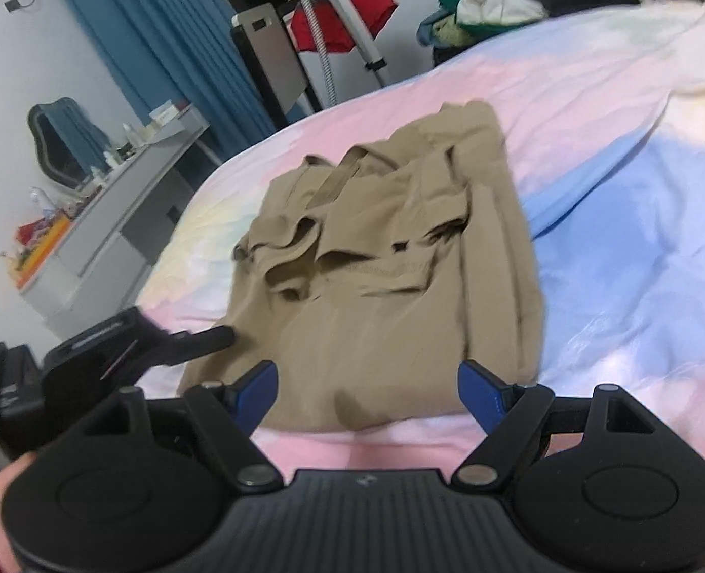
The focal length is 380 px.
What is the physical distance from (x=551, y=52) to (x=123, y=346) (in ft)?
1.859

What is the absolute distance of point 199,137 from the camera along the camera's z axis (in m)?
1.761

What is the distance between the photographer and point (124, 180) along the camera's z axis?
4.023ft

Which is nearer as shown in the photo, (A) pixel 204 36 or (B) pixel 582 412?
(B) pixel 582 412

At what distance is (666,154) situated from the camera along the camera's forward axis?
0.691 feet

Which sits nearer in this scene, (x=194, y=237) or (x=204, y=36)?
(x=194, y=237)

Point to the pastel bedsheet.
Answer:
(640, 246)

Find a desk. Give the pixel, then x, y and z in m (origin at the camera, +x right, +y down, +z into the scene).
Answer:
[124, 200], at (-0.870, -0.319, 1.217)

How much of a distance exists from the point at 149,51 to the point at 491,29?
5.471 feet

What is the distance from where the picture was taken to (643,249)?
0.183 meters

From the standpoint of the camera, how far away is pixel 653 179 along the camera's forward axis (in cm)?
20.7

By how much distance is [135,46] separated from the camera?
1.442 metres

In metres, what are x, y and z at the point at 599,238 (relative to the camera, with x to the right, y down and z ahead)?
(0.161, -0.031, 0.207)

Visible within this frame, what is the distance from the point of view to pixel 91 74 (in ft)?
4.706

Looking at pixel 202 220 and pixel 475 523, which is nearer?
pixel 475 523

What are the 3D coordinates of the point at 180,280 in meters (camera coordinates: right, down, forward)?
(-0.238, -0.008, 0.481)

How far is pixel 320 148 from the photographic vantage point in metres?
0.507

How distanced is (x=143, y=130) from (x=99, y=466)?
200.2 centimetres

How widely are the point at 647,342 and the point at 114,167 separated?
1869 mm
